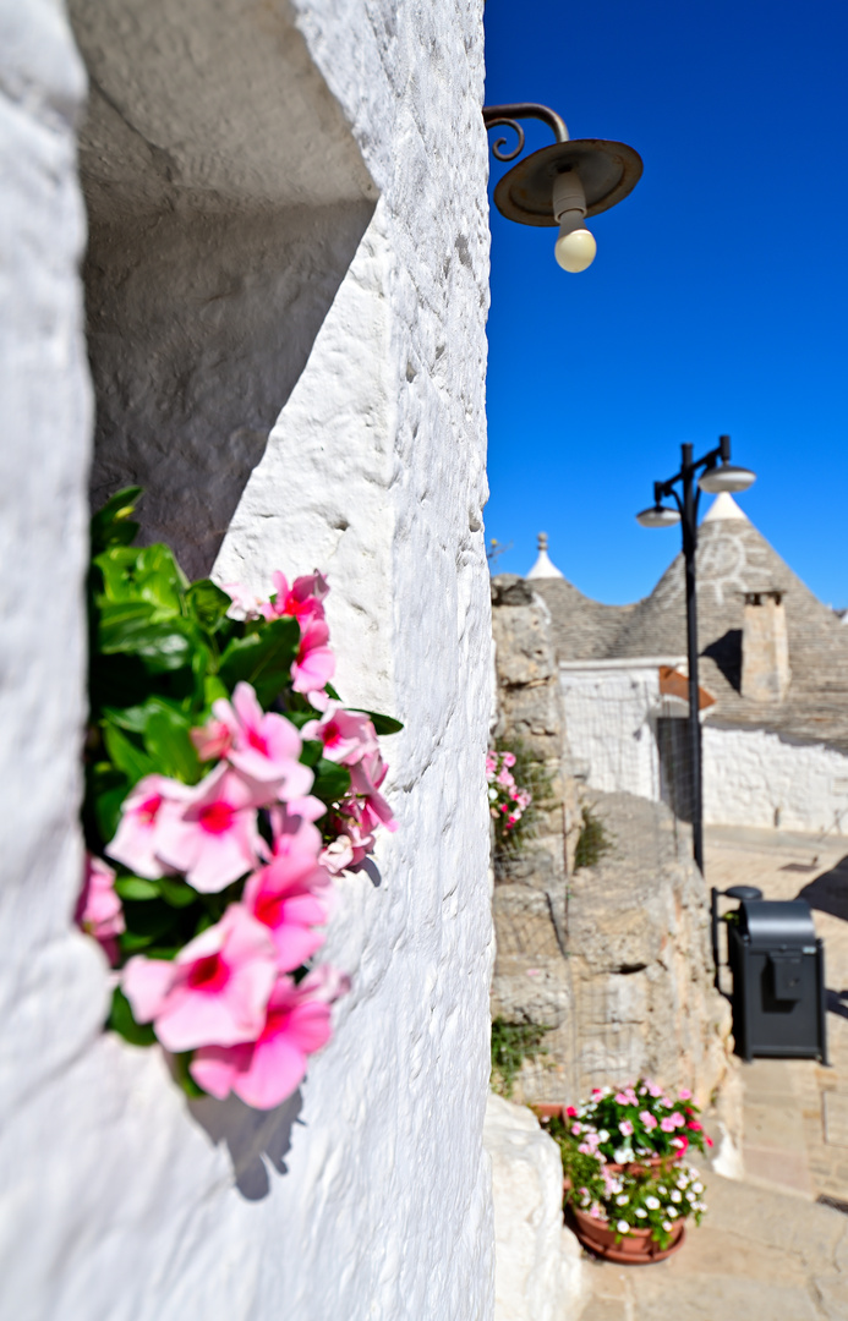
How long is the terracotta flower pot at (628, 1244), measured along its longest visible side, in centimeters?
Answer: It's 41.5 cm long.
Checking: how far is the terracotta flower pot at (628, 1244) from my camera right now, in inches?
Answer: 157.3 in.
